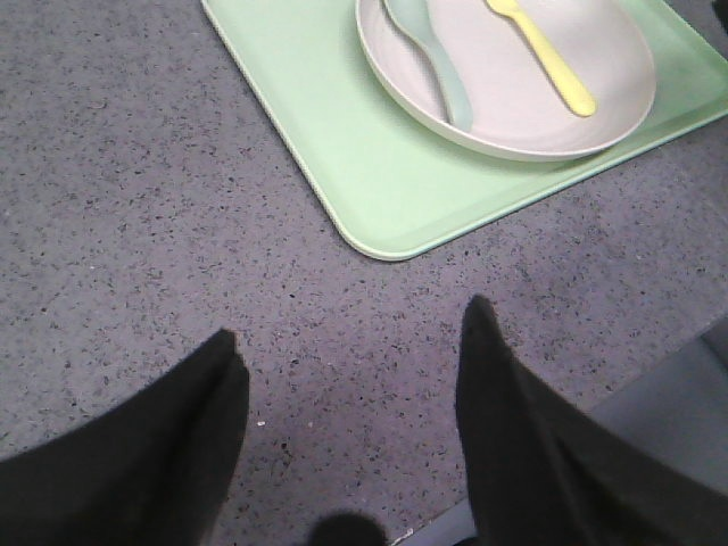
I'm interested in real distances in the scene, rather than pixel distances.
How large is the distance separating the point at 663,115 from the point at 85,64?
419 mm

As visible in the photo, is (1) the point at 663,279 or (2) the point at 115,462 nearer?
(2) the point at 115,462

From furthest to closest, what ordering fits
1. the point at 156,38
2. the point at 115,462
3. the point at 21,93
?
the point at 156,38 → the point at 21,93 → the point at 115,462

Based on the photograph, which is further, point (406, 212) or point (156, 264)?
point (406, 212)

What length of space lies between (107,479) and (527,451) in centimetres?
5.9

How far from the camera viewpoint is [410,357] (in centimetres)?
30.4

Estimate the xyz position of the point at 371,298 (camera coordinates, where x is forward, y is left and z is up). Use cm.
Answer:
(31.8, -0.4, -2.9)

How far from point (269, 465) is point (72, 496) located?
217 millimetres

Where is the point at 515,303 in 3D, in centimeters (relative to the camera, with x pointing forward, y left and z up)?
(33.3, -9.0, -3.3)

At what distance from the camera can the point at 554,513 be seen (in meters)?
0.08

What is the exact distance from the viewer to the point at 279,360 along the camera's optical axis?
29.2 centimetres

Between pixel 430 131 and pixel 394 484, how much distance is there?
22.9 centimetres

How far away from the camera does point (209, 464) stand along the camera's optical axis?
0.10 metres

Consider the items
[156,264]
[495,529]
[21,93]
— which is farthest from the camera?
[21,93]

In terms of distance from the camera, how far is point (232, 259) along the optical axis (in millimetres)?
316

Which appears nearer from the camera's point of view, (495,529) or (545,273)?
(495,529)

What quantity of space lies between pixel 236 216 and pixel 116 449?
0.27 m

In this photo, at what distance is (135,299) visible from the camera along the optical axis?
0.29 m

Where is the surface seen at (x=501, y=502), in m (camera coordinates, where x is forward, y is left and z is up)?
(0.093, -0.022, -0.042)

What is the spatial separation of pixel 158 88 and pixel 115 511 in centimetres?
34.6

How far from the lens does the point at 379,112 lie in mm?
388

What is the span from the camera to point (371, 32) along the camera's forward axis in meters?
0.41

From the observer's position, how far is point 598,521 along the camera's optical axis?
0.07 meters
